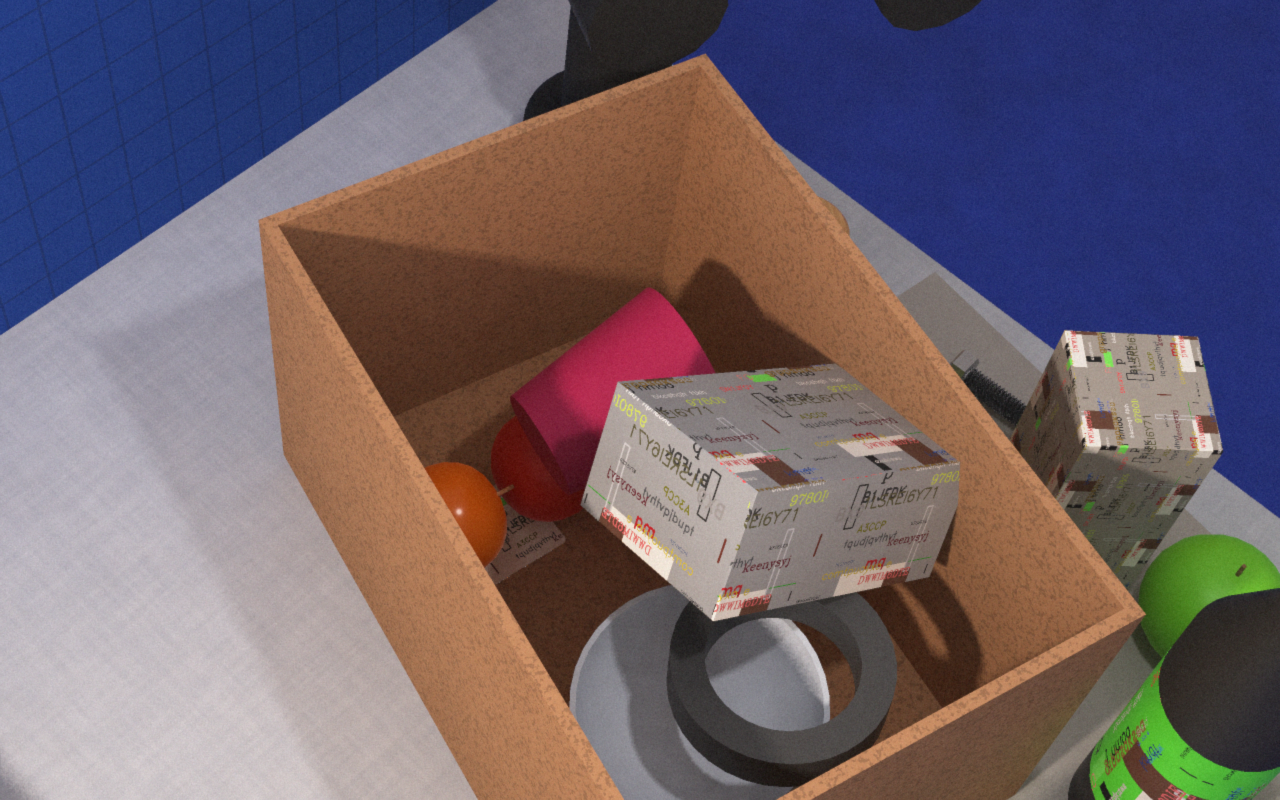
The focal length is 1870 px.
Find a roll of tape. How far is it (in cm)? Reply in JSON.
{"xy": [779, 748], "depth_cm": 87.0}
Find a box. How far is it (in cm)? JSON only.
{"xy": [1121, 438], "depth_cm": 93.0}
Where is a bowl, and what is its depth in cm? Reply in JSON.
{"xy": [643, 718], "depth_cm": 94.8}
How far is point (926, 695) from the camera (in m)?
1.051
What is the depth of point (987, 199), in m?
2.180
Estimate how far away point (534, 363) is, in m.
1.147
